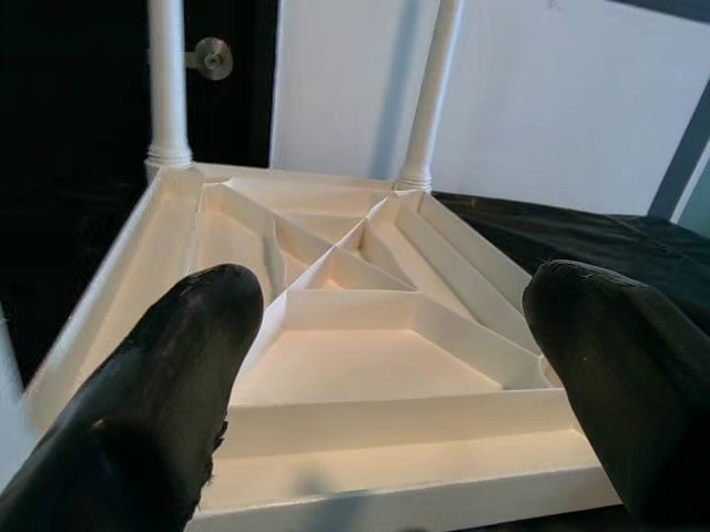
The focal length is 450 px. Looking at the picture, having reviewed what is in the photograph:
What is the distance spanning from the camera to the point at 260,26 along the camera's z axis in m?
0.650

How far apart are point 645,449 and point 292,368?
0.245 meters

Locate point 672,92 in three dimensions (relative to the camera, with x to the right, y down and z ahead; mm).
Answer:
(585, -327, 842)

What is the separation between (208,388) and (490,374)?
26.8 centimetres

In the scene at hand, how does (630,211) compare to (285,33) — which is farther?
(630,211)

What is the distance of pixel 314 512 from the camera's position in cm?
17.5

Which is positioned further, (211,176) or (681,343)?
(211,176)

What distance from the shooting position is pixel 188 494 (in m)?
0.067

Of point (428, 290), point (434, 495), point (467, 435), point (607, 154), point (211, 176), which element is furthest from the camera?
point (607, 154)

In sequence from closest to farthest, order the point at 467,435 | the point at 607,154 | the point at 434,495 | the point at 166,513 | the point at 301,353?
the point at 166,513, the point at 434,495, the point at 467,435, the point at 301,353, the point at 607,154

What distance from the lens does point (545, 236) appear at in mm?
640

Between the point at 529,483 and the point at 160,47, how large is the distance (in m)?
0.546

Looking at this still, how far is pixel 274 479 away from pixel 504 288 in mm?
284

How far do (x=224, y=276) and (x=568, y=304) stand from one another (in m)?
0.067

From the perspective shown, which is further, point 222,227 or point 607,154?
point 607,154

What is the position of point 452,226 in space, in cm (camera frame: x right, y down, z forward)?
(10.9, -4.7, 53.8)

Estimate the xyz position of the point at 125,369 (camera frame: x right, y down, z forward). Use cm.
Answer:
(-3.2, 1.4, 6.1)

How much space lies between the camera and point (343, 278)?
0.388 meters

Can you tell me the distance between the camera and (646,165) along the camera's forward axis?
891 mm

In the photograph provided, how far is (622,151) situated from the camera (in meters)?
0.860

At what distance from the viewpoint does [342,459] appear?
22.3 cm

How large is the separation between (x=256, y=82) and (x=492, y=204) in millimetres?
426

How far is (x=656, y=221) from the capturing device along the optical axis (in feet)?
2.897
